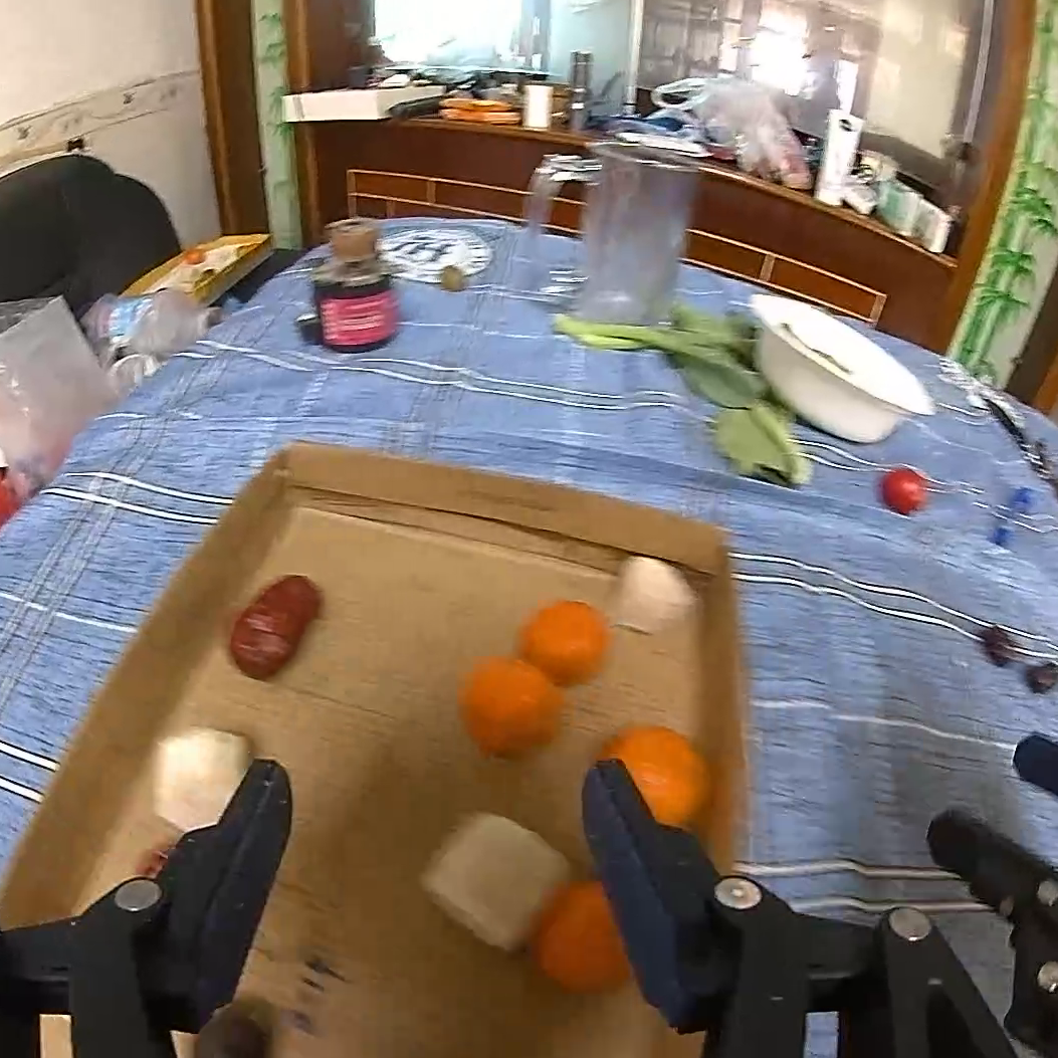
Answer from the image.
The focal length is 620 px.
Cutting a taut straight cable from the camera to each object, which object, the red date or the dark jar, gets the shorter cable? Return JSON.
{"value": "the red date"}

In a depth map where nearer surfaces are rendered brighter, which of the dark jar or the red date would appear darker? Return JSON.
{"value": "the dark jar"}

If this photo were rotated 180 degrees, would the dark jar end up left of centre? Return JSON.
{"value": "no"}

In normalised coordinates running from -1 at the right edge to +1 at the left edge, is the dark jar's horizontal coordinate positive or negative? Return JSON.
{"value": "positive"}

